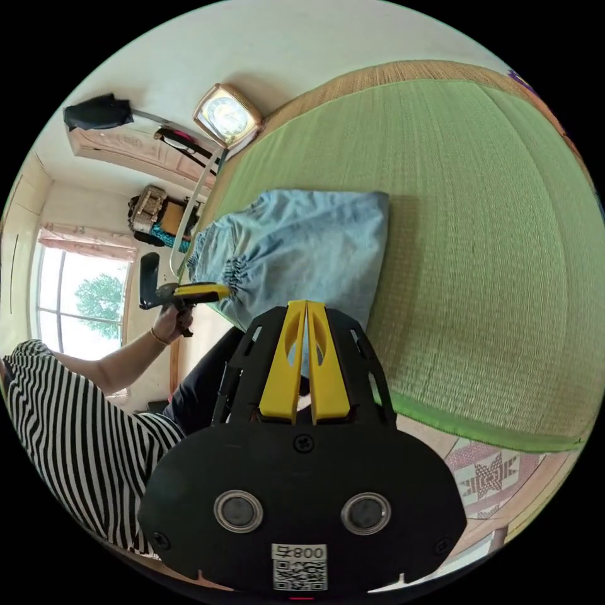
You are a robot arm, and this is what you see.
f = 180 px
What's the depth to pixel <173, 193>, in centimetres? 121.4 cm
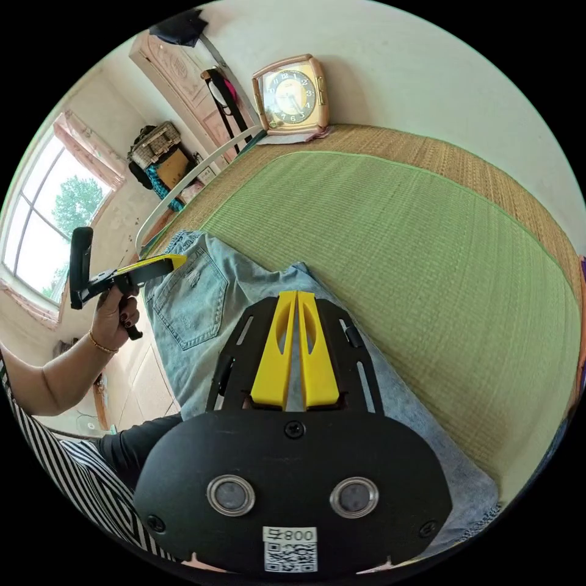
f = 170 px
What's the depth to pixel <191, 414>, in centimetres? 17.9 cm
